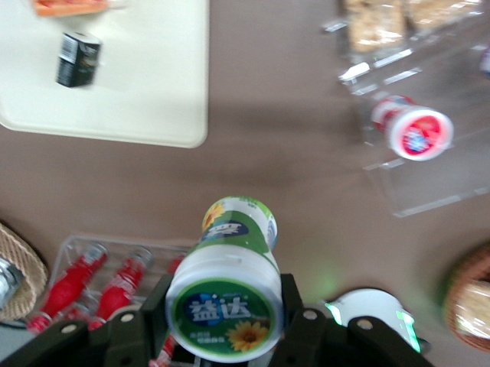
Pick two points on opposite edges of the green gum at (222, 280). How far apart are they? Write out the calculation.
True size ≈ 4.9 cm
Opposite edges: (170, 284), (279, 276)
Apparent size = √((279 - 170)² + (284 - 276)²) = 109 px
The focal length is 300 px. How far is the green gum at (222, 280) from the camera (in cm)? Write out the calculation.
Distance from the camera = focal length × true size / apparent size = 300 × 4.9 / 109 = 13.5 cm
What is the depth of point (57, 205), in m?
0.604
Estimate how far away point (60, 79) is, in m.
0.428
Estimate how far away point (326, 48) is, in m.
0.428
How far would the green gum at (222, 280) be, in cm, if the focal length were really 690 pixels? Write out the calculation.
Distance from the camera = focal length × true size / apparent size = 690 × 4.9 / 109 = 31.0 cm
